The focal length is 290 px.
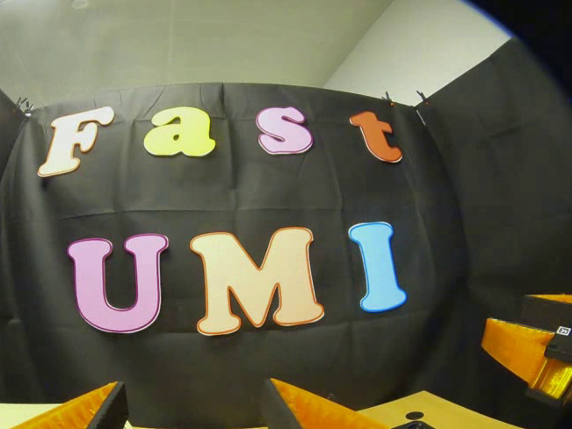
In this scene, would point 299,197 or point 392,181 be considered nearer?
point 299,197

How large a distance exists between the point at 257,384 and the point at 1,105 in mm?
1356

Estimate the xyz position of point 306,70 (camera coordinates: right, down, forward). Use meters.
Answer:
(0.262, -1.293, 1.957)

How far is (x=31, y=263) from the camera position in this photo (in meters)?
0.539

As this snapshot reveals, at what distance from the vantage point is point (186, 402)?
1.757 ft

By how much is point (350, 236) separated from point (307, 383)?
1.565ft

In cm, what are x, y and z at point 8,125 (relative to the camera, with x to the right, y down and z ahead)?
(-94.2, -45.6, 58.9)

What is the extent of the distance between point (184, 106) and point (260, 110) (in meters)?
0.270

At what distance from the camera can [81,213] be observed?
0.641 metres

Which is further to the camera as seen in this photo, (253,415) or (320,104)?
(320,104)

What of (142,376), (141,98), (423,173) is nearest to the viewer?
(142,376)

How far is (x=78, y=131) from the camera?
75.3 cm

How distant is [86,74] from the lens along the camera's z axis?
140.0cm

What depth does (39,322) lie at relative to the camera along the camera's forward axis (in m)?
0.486

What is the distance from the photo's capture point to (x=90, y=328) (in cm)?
53.2

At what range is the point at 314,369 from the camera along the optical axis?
64.2cm

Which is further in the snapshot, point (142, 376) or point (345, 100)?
point (345, 100)

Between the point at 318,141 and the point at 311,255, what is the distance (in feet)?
1.459

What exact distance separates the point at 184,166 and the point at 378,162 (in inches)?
25.81

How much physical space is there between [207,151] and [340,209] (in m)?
0.450

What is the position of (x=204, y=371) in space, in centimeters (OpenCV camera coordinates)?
(-18.4, 45.1, 57.9)

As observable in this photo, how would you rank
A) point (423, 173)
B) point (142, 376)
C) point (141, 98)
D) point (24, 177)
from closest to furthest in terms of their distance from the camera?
1. point (142, 376)
2. point (24, 177)
3. point (141, 98)
4. point (423, 173)

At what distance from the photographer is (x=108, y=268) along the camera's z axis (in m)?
0.608
